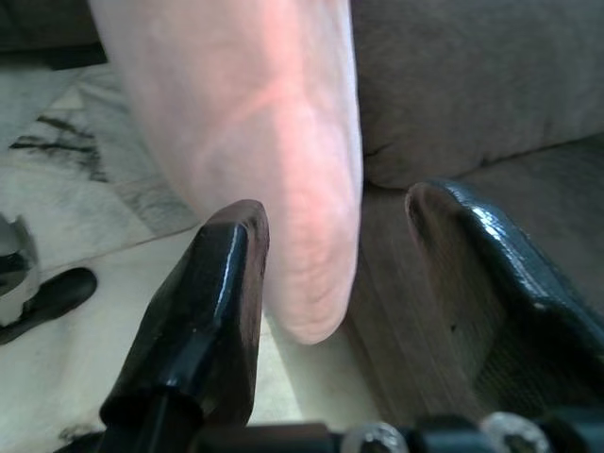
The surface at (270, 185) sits one hundred seventy-seven millimetres from the camera.
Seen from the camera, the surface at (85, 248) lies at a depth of six hundred ninety-one millimetres.
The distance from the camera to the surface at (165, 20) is one hundred seventy-five millimetres.
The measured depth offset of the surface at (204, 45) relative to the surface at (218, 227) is ninety-nine millimetres.
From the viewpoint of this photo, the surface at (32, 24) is seven hundred sixty-one millimetres away.
